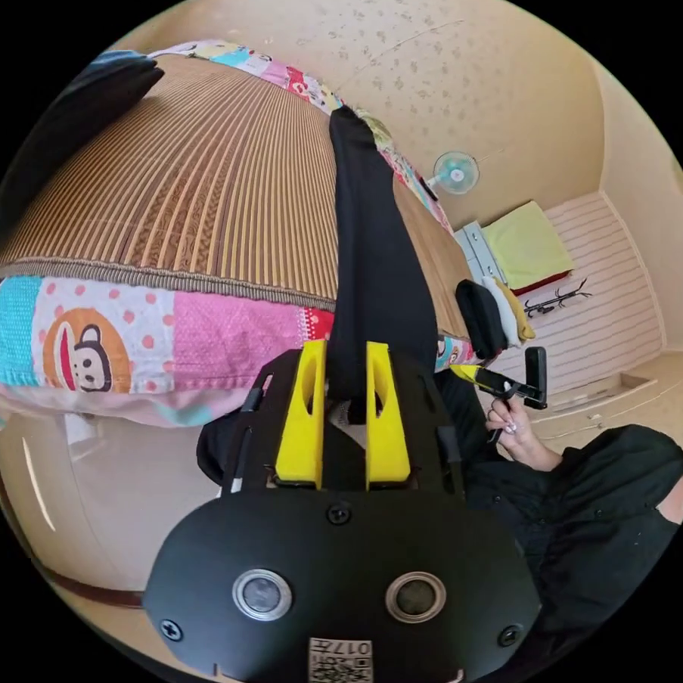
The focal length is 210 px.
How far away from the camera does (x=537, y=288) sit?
1.856 meters

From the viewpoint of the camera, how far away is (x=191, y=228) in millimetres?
166

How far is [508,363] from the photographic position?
7.252 ft

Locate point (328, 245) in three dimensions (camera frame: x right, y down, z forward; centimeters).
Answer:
(-2.0, -14.4, 30.4)

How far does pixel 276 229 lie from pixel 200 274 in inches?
4.66

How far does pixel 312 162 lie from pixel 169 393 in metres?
0.462

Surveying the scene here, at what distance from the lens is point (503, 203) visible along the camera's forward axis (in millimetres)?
1752

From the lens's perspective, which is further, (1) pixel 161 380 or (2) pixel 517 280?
(2) pixel 517 280

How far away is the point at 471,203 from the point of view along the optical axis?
1.840 m

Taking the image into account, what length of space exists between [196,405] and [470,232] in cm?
295.9

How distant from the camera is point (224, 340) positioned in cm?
16.8

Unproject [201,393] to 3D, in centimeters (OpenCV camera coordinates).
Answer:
(-13.0, 4.7, 17.0)

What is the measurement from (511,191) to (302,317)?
2.871 m

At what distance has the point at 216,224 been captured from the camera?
187mm

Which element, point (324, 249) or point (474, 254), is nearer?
point (324, 249)

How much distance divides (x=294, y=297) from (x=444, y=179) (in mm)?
1885

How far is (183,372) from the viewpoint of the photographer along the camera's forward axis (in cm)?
14.6

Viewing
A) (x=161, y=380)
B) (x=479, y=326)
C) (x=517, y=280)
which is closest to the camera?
(x=161, y=380)

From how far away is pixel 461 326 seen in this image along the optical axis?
2.476ft

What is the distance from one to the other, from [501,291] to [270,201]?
104.1 cm

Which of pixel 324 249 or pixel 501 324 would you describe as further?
pixel 501 324

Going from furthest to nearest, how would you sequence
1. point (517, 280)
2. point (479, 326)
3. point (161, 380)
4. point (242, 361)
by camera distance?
point (517, 280) → point (479, 326) → point (242, 361) → point (161, 380)

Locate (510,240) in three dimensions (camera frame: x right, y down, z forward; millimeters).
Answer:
(1983, -1219, 1877)
